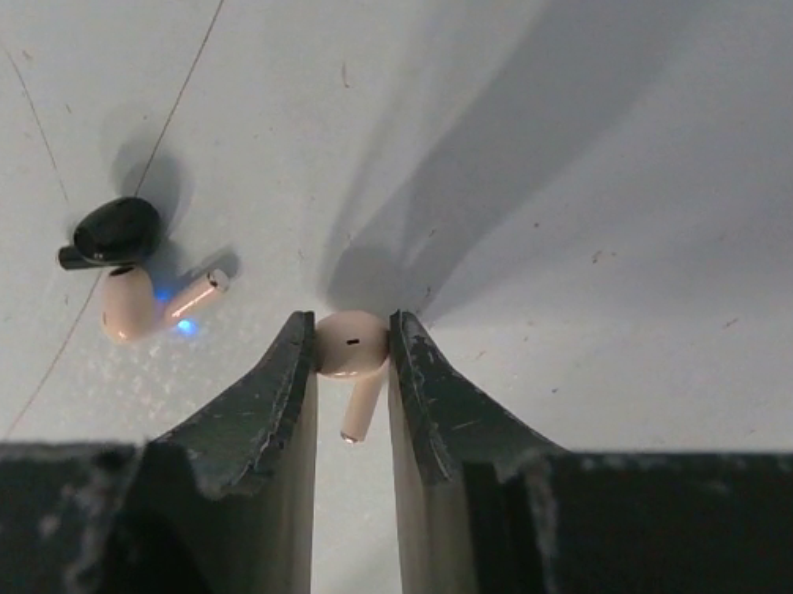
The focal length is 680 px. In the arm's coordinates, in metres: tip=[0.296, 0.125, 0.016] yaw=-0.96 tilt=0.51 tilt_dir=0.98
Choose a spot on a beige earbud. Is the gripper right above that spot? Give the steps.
Beige earbud: at (350, 331)
Spot straight below the gripper: (356, 326)
Gap right in the picture ≈ -0.001 m
Gap up in the picture ≈ -0.001 m
Picture right, in the arm's axes = (cos(yaw), sin(yaw)) = (cos(-0.96), sin(-0.96)) = (0.574, -0.819)
Picture up, in the arm's axes = (-sin(yaw), cos(yaw)) = (0.819, 0.574)
Move = gap right × picture right + gap up × picture up = -0.001 × (0.574, -0.819) + (-0.001) × (0.819, 0.574) = (-0.001, 0.000) m
Goal = tip + move = (0.296, 0.125) + (-0.001, 0.000) = (0.295, 0.125) m
Length of the move = √((-0.001)² + 0.000²) = 0.001 m
Lined up (within 0.02 m)? 0.001 < 0.02, so yes
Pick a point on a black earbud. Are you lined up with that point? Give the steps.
Black earbud: at (119, 233)
Spot straight below the gripper: (356, 326)
Gap right in the picture ≈ -0.051 m
Gap up in the picture ≈ 0.020 m
Picture right, in the arm's axes = (cos(yaw), sin(yaw)) = (cos(-0.96), sin(-0.96)) = (0.574, -0.819)
Picture up, in the arm's axes = (-sin(yaw), cos(yaw)) = (0.819, 0.574)
Move = gap right × picture right + gap up × picture up = -0.051 × (0.574, -0.819) + 0.020 × (0.819, 0.574) = (-0.013, 0.053) m
Goal = tip + move = (0.296, 0.125) + (-0.013, 0.053) = (0.283, 0.178) m
Length of the move = √((-0.013)² + 0.053²) = 0.055 m
Lined up (within 0.02 m)? 0.055 ≥ 0.02, so no
